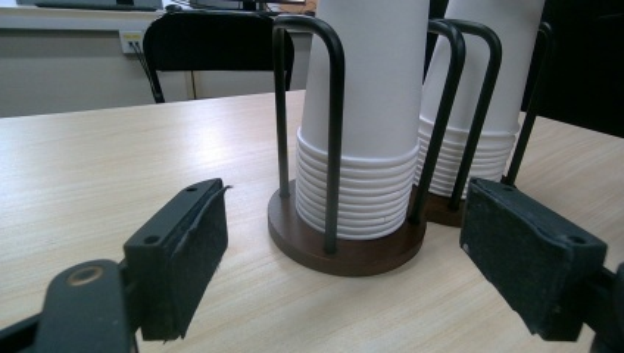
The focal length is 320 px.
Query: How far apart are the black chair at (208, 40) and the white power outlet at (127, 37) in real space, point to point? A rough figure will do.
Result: Roughly 55cm
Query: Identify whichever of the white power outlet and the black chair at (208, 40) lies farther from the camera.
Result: The white power outlet
